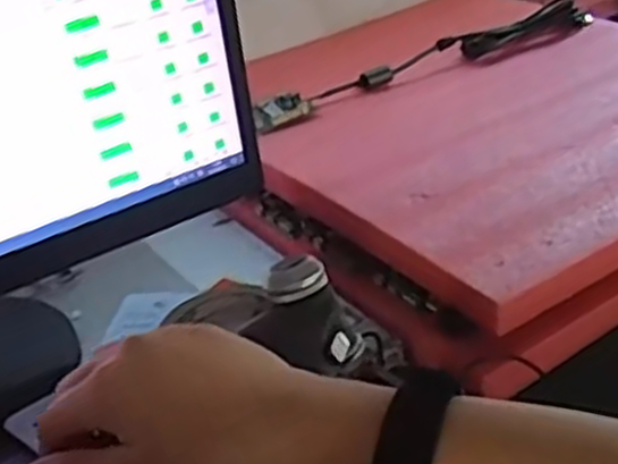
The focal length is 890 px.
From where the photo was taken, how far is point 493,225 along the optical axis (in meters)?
0.60

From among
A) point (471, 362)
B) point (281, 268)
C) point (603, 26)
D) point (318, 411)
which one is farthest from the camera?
point (603, 26)

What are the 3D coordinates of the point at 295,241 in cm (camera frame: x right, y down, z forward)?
(-1.1, 0.8, 72.6)

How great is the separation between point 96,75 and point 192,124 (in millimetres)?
77

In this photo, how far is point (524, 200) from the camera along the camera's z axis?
2.040 feet

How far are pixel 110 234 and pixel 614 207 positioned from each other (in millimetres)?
373

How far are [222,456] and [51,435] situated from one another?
0.08 meters

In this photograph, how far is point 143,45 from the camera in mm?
590

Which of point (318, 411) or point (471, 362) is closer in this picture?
point (318, 411)

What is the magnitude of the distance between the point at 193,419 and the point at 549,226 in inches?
13.00

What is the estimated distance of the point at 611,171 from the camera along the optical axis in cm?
65.1

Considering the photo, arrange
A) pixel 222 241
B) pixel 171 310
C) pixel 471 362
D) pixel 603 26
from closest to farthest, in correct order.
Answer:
pixel 471 362
pixel 171 310
pixel 222 241
pixel 603 26

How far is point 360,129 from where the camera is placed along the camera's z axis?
757mm

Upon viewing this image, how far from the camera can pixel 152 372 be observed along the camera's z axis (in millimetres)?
369

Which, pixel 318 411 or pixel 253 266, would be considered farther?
pixel 253 266

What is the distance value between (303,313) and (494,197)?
9.40 inches

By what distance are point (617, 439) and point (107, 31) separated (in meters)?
0.41

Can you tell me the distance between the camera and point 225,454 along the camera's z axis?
35.0 cm

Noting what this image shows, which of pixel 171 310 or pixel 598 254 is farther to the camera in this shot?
pixel 171 310

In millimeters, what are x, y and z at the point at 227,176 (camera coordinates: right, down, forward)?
(-61, -42, 682)

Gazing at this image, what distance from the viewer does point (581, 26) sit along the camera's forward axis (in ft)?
2.91

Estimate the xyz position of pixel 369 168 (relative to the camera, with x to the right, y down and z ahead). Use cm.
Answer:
(4.7, -4.9, 69.3)

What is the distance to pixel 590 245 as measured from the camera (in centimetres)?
57.9
